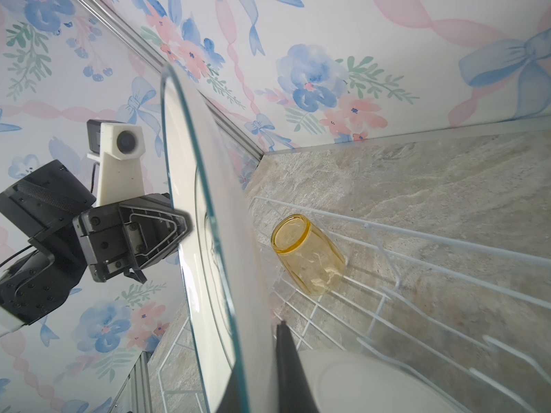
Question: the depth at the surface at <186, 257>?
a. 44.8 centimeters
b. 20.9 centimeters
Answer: b.

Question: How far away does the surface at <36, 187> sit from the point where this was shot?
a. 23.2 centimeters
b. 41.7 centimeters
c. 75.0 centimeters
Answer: a.

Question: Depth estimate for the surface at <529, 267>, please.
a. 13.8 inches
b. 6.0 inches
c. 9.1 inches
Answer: c.

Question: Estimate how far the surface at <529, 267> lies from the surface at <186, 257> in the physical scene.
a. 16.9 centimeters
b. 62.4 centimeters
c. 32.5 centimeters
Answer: c.

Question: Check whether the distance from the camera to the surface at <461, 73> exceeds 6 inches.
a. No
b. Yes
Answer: b.

